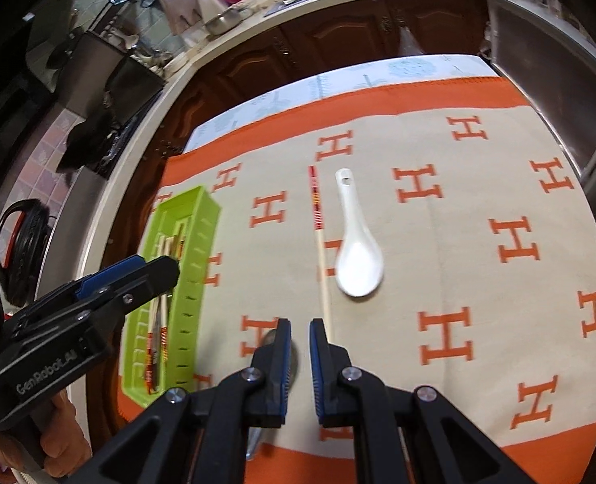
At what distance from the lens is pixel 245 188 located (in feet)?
1.096

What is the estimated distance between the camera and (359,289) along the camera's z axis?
7.71 inches

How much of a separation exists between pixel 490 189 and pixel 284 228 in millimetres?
228

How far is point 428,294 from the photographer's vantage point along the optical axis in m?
0.181

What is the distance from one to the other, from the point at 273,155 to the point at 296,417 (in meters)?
0.324

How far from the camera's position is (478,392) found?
0.413 feet

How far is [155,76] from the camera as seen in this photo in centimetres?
63.3

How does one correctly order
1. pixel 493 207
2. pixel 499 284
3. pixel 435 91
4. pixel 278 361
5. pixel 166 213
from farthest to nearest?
pixel 166 213 > pixel 435 91 > pixel 493 207 > pixel 499 284 > pixel 278 361

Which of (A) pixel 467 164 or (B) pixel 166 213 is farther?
(B) pixel 166 213

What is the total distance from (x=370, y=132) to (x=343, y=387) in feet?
0.953

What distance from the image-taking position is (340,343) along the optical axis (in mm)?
195

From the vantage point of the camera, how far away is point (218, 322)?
0.261 metres

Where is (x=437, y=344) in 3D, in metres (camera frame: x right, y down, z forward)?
(0.111, 0.079, 0.160)

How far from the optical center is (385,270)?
8.12 inches

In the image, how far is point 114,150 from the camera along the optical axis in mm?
573

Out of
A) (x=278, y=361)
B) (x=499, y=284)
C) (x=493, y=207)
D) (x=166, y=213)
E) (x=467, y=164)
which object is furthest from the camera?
(x=166, y=213)

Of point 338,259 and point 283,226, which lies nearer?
point 338,259

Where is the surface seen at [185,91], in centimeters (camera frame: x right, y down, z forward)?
(-38.5, -53.3, 67.6)

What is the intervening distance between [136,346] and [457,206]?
43.4 cm

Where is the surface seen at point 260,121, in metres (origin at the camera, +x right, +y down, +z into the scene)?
(-0.065, -0.215, 0.396)

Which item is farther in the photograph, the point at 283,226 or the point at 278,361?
the point at 283,226

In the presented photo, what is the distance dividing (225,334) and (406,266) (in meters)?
0.199

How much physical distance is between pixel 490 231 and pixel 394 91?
24.9cm
